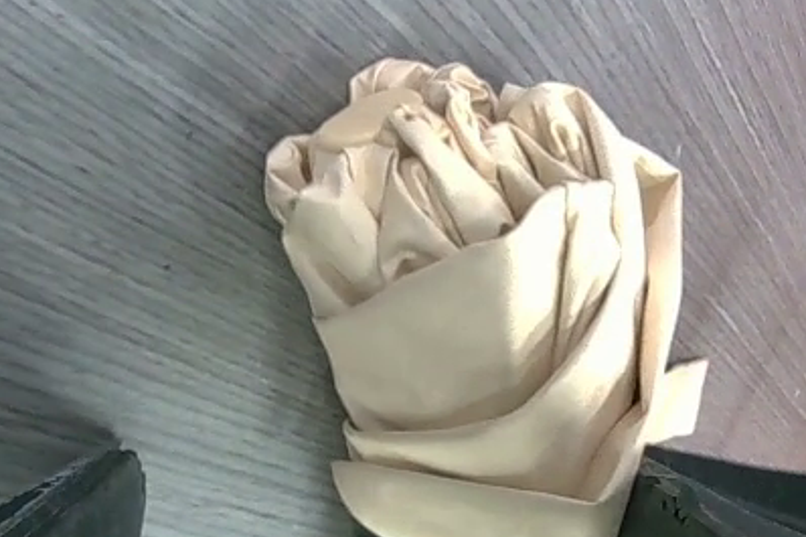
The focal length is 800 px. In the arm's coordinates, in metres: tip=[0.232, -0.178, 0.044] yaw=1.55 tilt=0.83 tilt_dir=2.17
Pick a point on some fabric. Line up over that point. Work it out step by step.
Fabric: pixel (480, 240)
Spot straight below the gripper: (268, 410)
Error right in the image: about 0.020 m
Error up in the image: about 0.042 m
Image right, in the arm's axes = (cos(yaw), sin(yaw)) = (cos(1.55), sin(1.55)) = (0.021, 1.000)
Image up, in the arm's axes = (-sin(yaw), cos(yaw)) = (-1.000, 0.021)
Move = error right * image right + error up * image up = 0.020 * (0.021, 1.000) + 0.042 * (-1.000, 0.021) = (-0.042, 0.021) m
New position = tip + move = (0.232, -0.178) + (-0.042, 0.021) = (0.190, -0.157) m
Length of the move = sqrt((-0.042)^2 + 0.021^2) = 0.047 m
Lined up already (within 0.02 m)? 0.047 >= 0.02, so no
